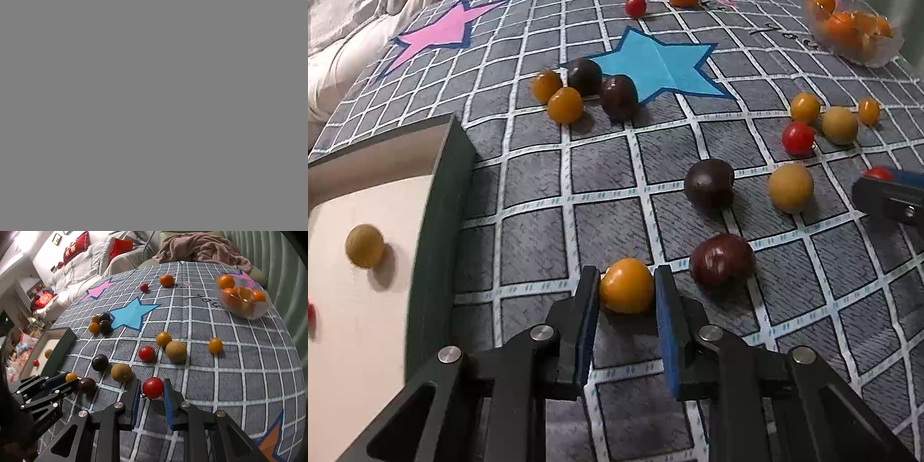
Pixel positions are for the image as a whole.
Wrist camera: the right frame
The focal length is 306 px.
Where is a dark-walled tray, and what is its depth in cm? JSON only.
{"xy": [436, 214], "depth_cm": 12.4}
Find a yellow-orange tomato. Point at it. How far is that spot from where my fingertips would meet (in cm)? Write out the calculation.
Where the fingertips would meet: at (626, 276), depth ~ 13.1 cm
Yellow-orange tomato: at (626, 291), depth ~ 10.9 cm
Forward = object depth - fingertip depth = 10.9 - 13.1 = -2.2 cm
Right of the fingertips ~ 0.0 cm
Down from the fingertips ~ 0.0 cm
Distance = sqrt(forward**2 + right**2 + down**2) = sqrt((-2.2)**2 + 0.0**2 + 0.0**2) = 2.2 cm
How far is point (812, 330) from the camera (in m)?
0.113
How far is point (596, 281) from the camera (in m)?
0.110
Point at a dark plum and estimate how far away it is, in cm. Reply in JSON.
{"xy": [721, 258], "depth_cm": 11.6}
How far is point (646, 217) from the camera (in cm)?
15.0
